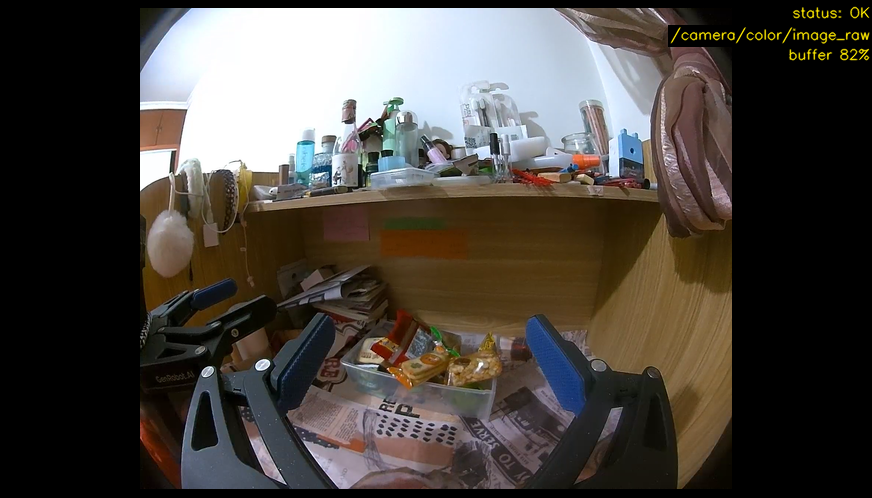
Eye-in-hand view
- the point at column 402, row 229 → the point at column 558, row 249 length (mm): 349
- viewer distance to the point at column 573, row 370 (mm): 62
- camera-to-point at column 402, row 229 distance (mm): 518
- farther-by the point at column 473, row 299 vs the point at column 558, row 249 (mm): 78
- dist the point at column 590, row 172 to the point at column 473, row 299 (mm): 367
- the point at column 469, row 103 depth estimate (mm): 374
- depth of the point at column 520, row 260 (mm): 464
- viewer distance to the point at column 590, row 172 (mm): 234
